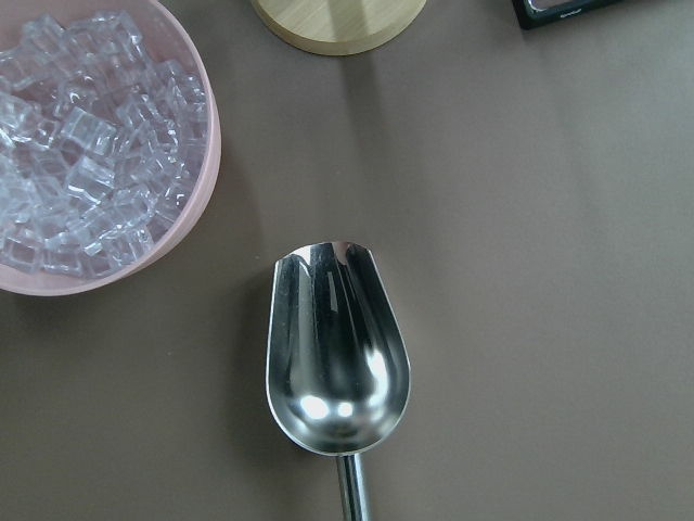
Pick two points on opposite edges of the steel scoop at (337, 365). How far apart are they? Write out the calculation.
Actual size: about 15.3 cm
Opposite edges: (337, 242), (337, 466)
Size in pixels = 466 - 242 = 224 px
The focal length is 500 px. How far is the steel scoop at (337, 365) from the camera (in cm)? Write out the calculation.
Depth = focal length * actual size / size in pixels = 500 * 15.3 / 224 = 34.2 cm
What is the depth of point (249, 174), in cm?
38.7
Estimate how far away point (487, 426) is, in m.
0.364
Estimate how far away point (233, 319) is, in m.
0.381
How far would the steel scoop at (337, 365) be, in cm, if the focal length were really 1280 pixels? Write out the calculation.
Depth = focal length * actual size / size in pixels = 1280 * 15.3 / 224 = 87.4 cm
